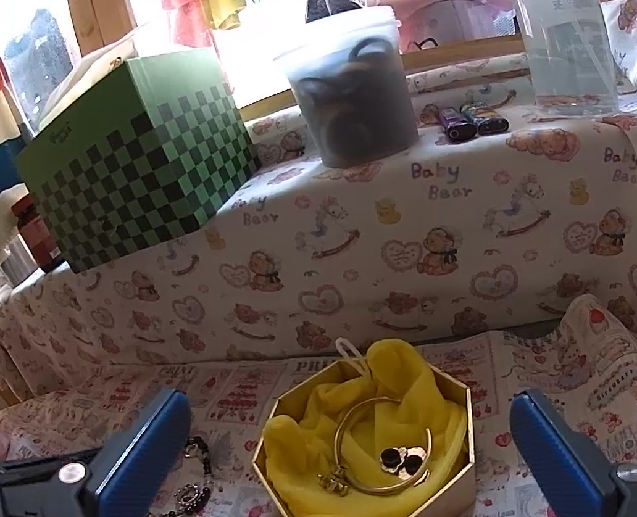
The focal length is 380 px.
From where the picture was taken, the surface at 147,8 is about 55.5 centimetres away.
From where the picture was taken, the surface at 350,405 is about 22.4 centimetres away.
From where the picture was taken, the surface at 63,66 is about 103.5 centimetres away.
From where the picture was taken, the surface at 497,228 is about 23.2 centimetres away.
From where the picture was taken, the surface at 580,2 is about 17.2 centimetres away.
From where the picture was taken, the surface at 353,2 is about 48.0 centimetres away.
